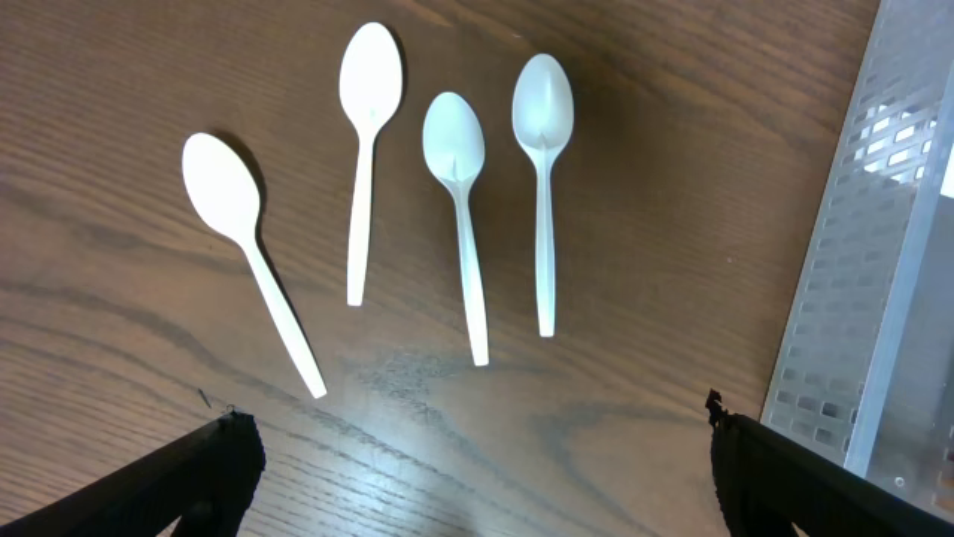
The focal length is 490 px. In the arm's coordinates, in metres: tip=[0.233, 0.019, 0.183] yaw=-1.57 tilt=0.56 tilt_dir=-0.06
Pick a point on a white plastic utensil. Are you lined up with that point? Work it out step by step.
White plastic utensil: pixel (541, 94)
Where the gripper would land: (465, 359)
Offset right in the picture ≈ 0.042 m
Offset up in the picture ≈ 0.159 m
Picture right, in the arm's axes = (cos(yaw), sin(yaw)) = (cos(-1.57), sin(-1.57)) = (0.001, -1.000)
Picture up, in the arm's axes = (-sin(yaw), cos(yaw)) = (1.000, 0.001)
Move = offset right × picture right + offset up × picture up = 0.042 × (0.001, -1.000) + 0.159 × (1.000, 0.001) = (0.159, -0.042) m
Goal = tip + move = (0.233, 0.019) + (0.159, -0.042) = (0.392, -0.023) m
Distance to move = √(0.159² + (-0.042)²) = 0.164 m
Lined up (within 0.02 m)? 0.164 ≥ 0.02, so no
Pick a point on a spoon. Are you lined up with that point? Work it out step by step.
Spoon: pixel (219, 184)
Where the gripper would land: (465, 359)
Offset right in the picture ≈ -0.147 m
Offset up in the picture ≈ 0.100 m
Picture right, in the arm's axes = (cos(yaw), sin(yaw)) = (cos(-1.57), sin(-1.57)) = (0.001, -1.000)
Picture up, in the arm's axes = (-sin(yaw), cos(yaw)) = (1.000, 0.001)
Move = offset right × picture right + offset up × picture up = -0.147 × (0.001, -1.000) + 0.100 × (1.000, 0.001) = (0.100, 0.147) m
Goal = tip + move = (0.233, 0.019) + (0.100, 0.147) = (0.333, 0.166) m
Distance to move = √(0.100² + 0.147²) = 0.178 m
Lined up (within 0.02 m)? 0.178 ≥ 0.02, so no
